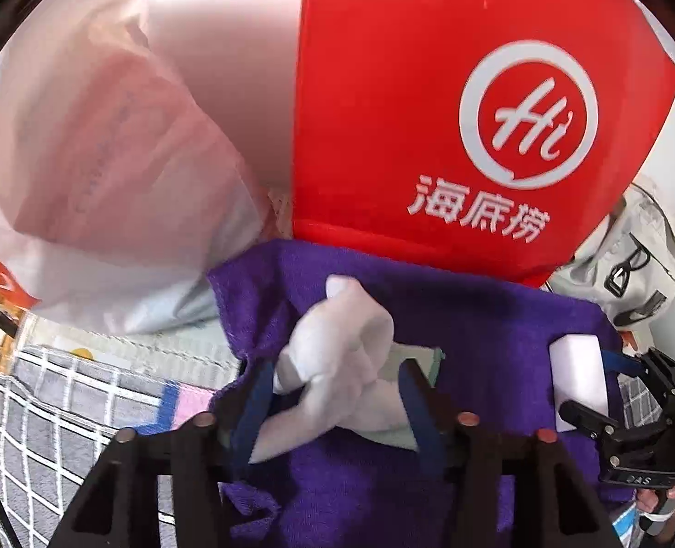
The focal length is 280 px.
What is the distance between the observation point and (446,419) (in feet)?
0.248

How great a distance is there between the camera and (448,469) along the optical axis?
0.199 feet

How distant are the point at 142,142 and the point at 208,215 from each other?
5.7 cm

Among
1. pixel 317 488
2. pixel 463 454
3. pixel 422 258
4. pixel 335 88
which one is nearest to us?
pixel 463 454

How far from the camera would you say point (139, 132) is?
3.12 inches

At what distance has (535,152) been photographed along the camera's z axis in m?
0.111

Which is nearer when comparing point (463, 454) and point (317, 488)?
point (463, 454)

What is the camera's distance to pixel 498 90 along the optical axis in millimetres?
91

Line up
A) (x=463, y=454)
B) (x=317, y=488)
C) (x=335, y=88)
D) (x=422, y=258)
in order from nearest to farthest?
(x=463, y=454) < (x=335, y=88) < (x=317, y=488) < (x=422, y=258)

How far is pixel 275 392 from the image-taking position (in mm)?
130

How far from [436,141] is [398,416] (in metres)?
0.142

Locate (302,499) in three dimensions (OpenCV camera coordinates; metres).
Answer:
(-0.020, 0.125, 0.120)

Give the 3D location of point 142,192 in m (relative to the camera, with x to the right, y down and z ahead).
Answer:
(-0.078, -0.035, 0.091)

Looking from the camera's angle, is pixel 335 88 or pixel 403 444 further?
pixel 403 444

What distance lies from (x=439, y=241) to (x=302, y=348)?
0.112 metres

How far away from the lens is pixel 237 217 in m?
0.159

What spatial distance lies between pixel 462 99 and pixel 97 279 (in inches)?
7.05

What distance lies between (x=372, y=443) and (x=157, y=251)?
0.156m

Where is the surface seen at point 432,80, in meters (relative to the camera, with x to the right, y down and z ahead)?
(0.040, -0.083, 0.094)

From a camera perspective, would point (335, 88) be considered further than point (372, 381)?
No

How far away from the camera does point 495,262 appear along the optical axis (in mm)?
182

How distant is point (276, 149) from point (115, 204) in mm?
172

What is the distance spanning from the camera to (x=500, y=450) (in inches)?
2.29
